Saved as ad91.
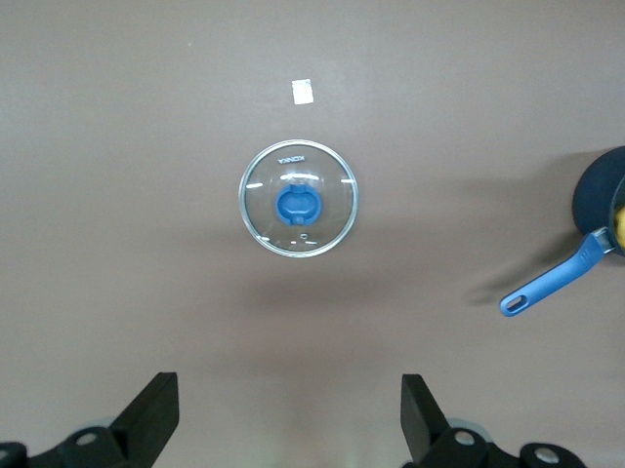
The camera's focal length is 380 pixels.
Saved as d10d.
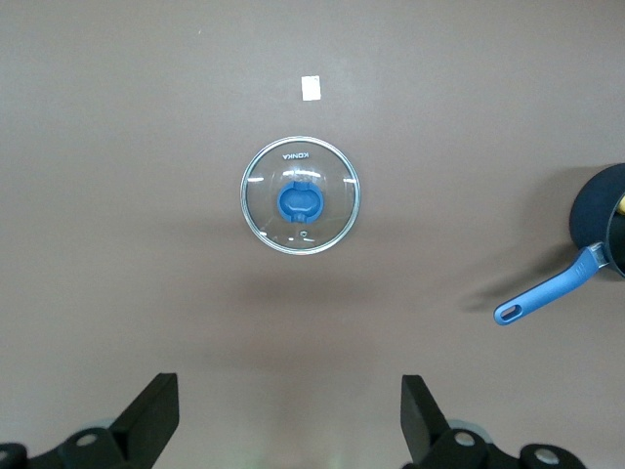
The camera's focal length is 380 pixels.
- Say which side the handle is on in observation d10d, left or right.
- Right
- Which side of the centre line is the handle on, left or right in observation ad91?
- Right
